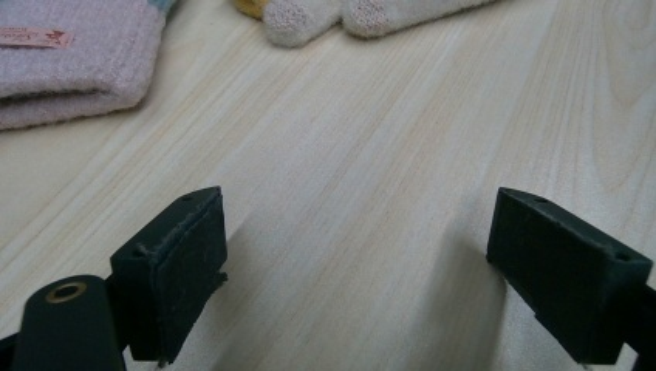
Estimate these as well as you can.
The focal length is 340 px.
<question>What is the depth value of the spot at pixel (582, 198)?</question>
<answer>From the lens, the spot at pixel (582, 198) is about 11.2 cm away.</answer>
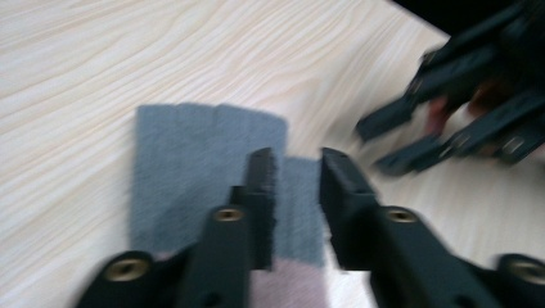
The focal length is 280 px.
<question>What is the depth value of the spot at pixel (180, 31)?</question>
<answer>From the lens, the spot at pixel (180, 31) is about 23.7 cm away.</answer>
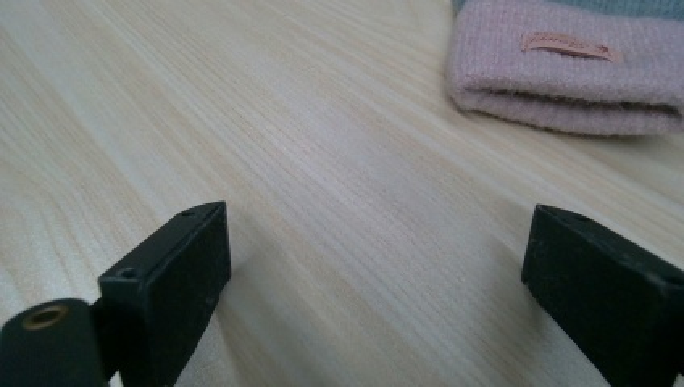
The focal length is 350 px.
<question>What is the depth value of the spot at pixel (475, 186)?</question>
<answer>From the lens, the spot at pixel (475, 186) is about 11.6 cm away.</answer>
